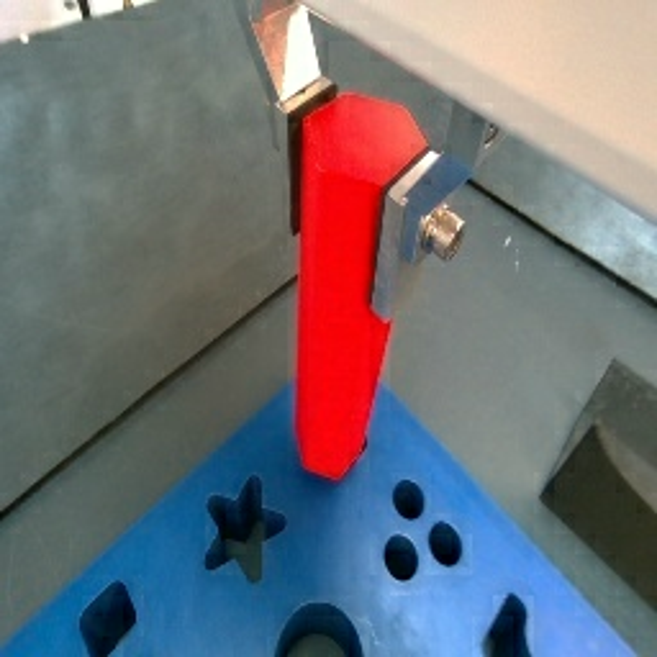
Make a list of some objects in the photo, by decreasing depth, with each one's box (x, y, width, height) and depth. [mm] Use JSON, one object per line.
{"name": "dark gray block", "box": [542, 362, 115, 246], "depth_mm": 246}
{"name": "blue shape sorting board", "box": [3, 388, 628, 269], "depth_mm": 225}

